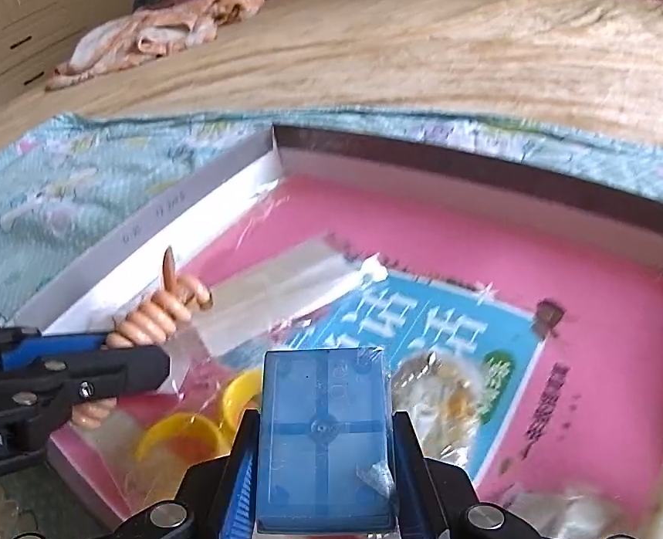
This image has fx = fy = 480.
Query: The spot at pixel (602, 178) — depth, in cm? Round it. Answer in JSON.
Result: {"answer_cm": 26}
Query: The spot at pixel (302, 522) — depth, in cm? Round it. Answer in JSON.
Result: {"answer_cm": 9}
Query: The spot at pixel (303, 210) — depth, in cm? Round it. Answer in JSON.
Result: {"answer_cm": 28}
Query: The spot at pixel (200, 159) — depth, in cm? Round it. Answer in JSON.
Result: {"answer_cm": 36}
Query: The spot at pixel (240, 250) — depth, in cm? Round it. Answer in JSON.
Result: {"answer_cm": 26}
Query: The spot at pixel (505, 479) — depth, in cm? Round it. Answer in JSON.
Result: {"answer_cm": 14}
